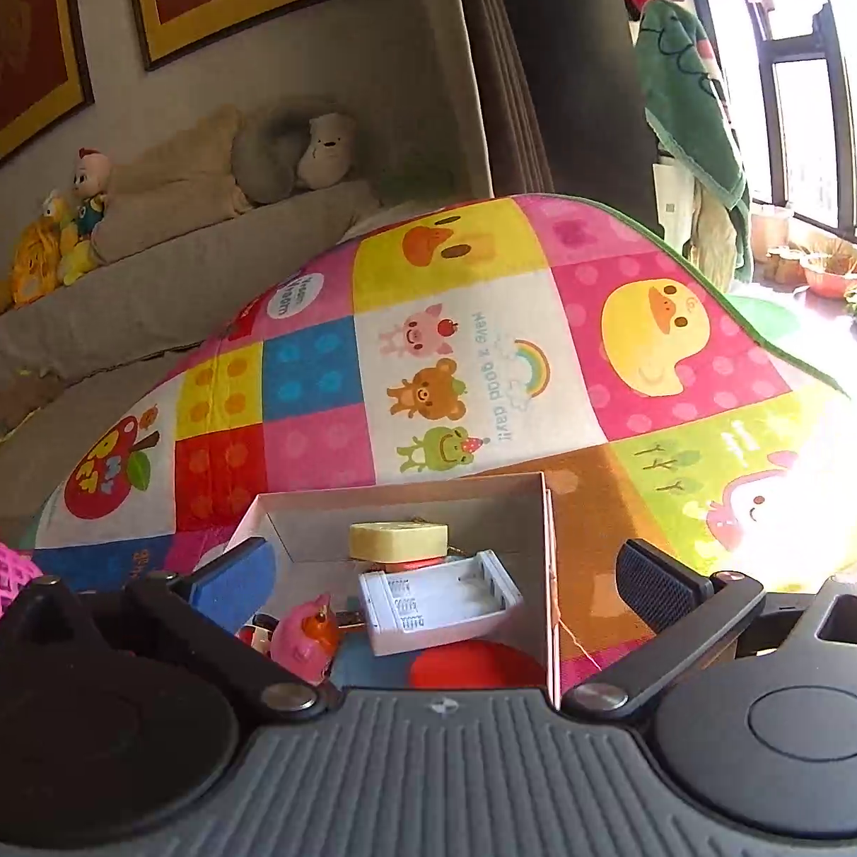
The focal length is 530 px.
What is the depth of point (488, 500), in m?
0.32
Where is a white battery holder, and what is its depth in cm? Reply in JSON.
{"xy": [438, 603], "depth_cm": 24.7}
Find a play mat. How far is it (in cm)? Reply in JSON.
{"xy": [495, 361], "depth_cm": 48.2}
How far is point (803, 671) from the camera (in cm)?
5.4
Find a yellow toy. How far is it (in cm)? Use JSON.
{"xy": [399, 539], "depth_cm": 27.2}
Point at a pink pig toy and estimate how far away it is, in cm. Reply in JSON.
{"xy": [303, 633], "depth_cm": 24.6}
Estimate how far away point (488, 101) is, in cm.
68.5
